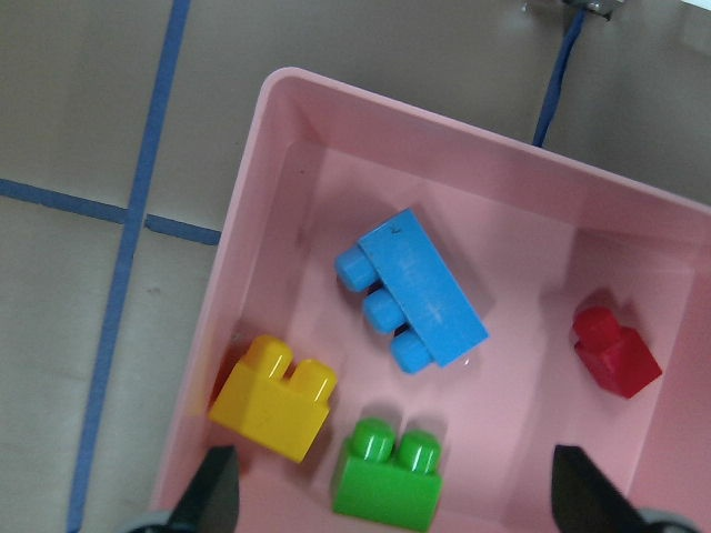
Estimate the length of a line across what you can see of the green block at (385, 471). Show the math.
Physical span: about 6.5 cm
Endpoints: (339, 461), (441, 484)
Span in pixels = sqrt((441 - 339)^2 + (484 - 461)^2) = 105 px
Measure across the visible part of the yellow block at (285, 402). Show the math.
Physical span: about 6.3 cm
Endpoints: (231, 372), (322, 422)
Span in pixels = sqrt((322 - 231)^2 + (422 - 372)^2) = 104 px
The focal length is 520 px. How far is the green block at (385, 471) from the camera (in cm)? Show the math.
Distance from the camera = focal length * physical span / span in pixels = 520 * 6.5 / 105 = 32.2 cm
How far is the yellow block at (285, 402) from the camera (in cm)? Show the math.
Distance from the camera = focal length * physical span / span in pixels = 520 * 6.3 / 104 = 31.5 cm
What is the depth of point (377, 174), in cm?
33.6
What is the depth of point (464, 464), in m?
0.357
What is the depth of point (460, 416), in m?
0.354
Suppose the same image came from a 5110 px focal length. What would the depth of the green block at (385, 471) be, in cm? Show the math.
Distance from the camera = focal length * physical span / span in pixels = 5110 * 6.5 / 105 = 316.3 cm
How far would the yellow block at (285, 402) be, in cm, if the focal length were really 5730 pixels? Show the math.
Distance from the camera = focal length * physical span / span in pixels = 5730 * 6.3 / 104 = 347.1 cm
